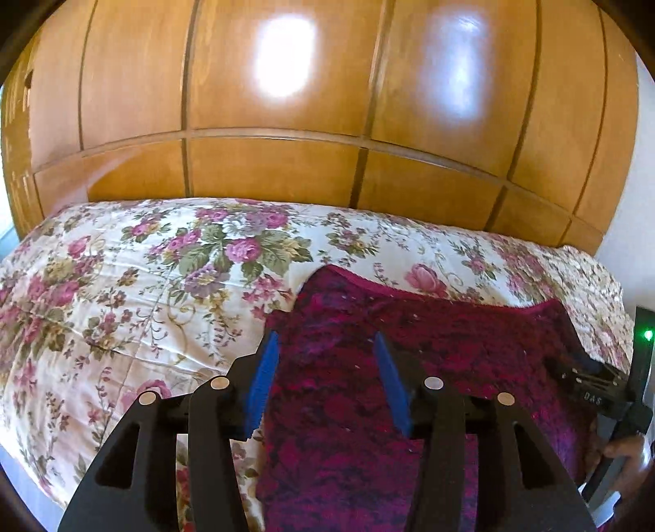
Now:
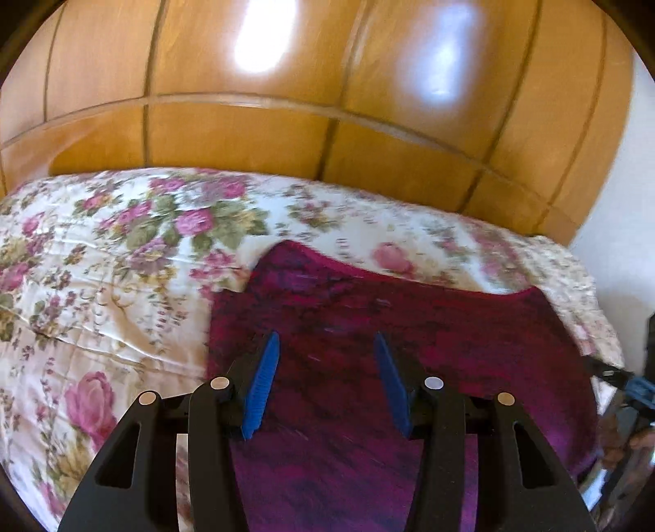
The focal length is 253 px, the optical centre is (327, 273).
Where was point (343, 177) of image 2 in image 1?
[376, 204]
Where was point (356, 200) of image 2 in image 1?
[389, 226]
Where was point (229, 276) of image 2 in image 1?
[278, 298]
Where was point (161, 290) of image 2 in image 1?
[216, 310]
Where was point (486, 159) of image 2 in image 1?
[508, 177]
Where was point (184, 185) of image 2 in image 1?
[229, 216]
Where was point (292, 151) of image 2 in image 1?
[327, 181]
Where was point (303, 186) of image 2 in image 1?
[339, 214]
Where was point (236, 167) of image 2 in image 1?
[275, 197]
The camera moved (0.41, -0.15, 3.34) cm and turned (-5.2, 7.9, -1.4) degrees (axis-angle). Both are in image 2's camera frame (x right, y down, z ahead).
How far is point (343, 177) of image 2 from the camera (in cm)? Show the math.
Match in image 1: (376, 204)
Lens distortion: small
Without the rotation = (376, 204) rotated by (5.2, -7.9, 1.4) degrees = (343, 181)
Disparity in y = 181 - 177 = 4 px, too small to triangulate
Estimated depth: about 50.8 cm
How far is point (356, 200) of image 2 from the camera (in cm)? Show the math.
Match in image 1: (389, 226)
Lens distortion: small
Without the rotation = (389, 226) rotated by (5.2, -7.9, 1.4) degrees = (355, 204)
Disparity in y = 204 - 200 = 4 px, too small to triangulate
Estimated depth: about 40.6 cm
